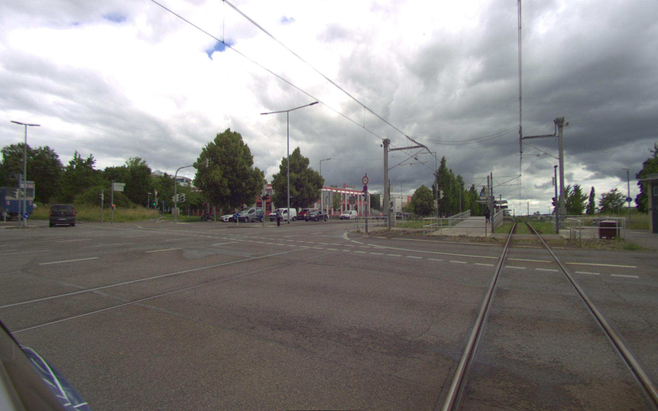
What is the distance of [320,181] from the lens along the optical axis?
199 ft

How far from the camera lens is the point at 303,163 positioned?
62613mm

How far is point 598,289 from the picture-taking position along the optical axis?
23.9ft

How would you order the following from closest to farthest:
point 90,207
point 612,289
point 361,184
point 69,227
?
point 612,289 → point 361,184 → point 69,227 → point 90,207

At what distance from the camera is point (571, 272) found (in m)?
9.24

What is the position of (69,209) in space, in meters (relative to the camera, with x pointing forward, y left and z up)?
(51.22, 38.18, -0.69)

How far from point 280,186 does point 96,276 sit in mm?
49782

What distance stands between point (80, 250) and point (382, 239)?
57.2ft

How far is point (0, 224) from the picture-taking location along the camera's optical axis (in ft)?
128

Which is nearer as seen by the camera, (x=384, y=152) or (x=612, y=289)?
(x=612, y=289)

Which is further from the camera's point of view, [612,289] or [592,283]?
[592,283]

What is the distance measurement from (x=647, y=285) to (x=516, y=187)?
49.9 metres

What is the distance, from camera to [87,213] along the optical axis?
48.6 m

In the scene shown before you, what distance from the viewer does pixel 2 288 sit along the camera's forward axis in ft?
27.8

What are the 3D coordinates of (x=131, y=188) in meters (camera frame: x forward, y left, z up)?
(64.15, 36.17, 2.87)

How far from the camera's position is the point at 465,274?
374 inches

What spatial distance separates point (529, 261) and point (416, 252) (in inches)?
171

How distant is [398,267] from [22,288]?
997 cm

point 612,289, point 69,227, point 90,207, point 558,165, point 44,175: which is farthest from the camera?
point 44,175

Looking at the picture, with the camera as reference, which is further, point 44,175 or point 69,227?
point 44,175

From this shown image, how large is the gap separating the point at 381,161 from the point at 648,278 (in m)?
24.7

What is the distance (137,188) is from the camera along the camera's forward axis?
64.5 metres

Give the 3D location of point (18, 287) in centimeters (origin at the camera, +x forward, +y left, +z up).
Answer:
(854, 762, -201)
